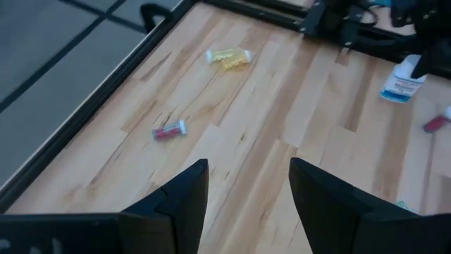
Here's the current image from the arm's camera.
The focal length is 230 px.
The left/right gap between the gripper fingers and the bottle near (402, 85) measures 29.4 centimeters to the right.
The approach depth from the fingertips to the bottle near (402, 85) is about 30.3 centimeters.
